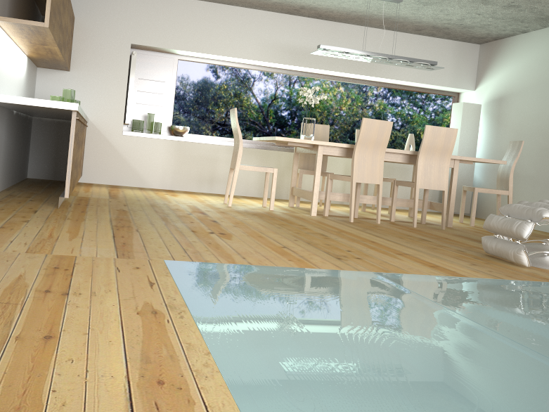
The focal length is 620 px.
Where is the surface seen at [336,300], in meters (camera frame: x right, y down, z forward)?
(0.25, 0.38, 2.56)

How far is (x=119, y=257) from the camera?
9.79 ft

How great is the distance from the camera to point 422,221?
6.74 meters

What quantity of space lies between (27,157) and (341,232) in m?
4.20

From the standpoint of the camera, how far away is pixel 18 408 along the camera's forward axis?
4.13 feet

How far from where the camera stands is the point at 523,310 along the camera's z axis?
2.78 meters

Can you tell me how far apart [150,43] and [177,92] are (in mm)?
810

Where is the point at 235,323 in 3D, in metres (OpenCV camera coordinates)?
(-0.13, 0.38, 2.06)

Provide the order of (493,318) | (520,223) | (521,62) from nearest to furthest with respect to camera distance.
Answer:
(493,318)
(520,223)
(521,62)

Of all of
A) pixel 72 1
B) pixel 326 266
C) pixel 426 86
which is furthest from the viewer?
pixel 426 86

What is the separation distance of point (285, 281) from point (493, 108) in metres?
6.63

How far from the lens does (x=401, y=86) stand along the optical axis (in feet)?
29.8

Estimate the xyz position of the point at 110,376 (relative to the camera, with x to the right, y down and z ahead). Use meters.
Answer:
(-0.39, 0.40, 1.49)

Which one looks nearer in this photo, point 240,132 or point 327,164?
point 240,132

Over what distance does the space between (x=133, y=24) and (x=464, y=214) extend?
5.26m

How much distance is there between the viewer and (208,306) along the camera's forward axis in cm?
224

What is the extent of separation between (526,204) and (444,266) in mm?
1148

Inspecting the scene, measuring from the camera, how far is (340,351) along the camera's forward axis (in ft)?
6.19

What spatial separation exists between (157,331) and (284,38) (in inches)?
268

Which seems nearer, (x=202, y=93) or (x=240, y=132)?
(x=240, y=132)

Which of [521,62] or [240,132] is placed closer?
[240,132]

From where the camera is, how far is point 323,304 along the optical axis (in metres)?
2.46

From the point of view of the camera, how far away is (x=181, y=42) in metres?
7.80
